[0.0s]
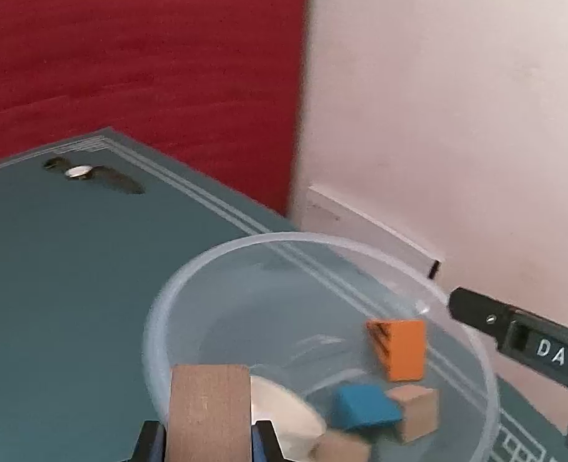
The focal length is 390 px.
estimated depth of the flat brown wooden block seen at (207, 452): 95 millimetres.
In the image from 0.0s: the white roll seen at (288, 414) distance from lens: 163 millimetres.
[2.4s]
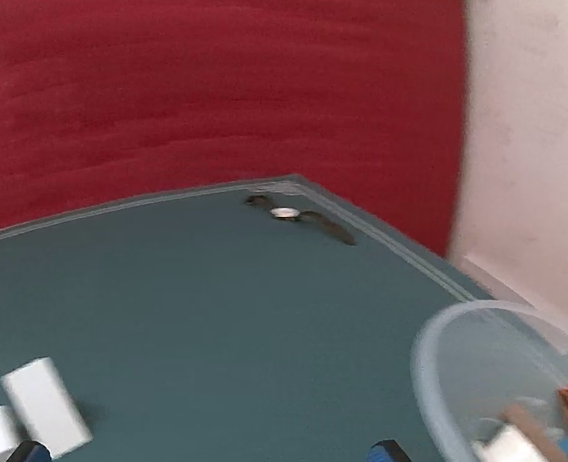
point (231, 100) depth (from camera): 612 millimetres.
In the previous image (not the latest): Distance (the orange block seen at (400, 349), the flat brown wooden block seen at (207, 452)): 180 millimetres.
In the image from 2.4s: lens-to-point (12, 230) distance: 468 millimetres.
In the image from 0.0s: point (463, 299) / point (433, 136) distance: 632 millimetres.
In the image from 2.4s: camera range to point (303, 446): 194 millimetres.
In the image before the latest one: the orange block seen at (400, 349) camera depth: 243 millimetres.
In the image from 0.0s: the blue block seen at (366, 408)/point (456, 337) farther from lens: Point (456, 337).
